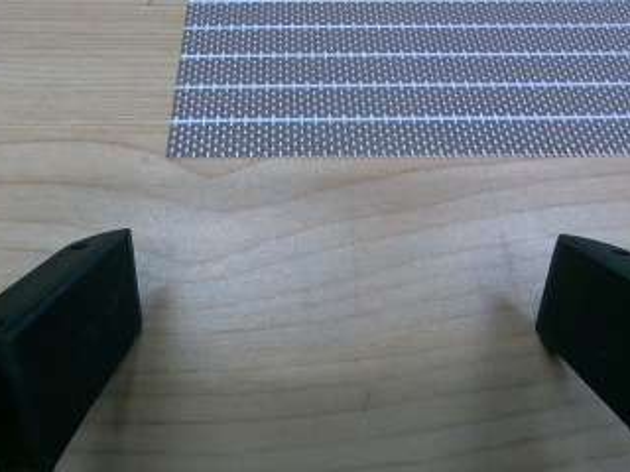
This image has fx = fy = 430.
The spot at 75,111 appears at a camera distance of 12.3 centimetres.
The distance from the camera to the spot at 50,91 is 12.5 centimetres.
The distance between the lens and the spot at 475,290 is 10.5 centimetres.
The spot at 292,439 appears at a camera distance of 9.0 centimetres.
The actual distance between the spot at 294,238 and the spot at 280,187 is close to 1.5 centimetres.
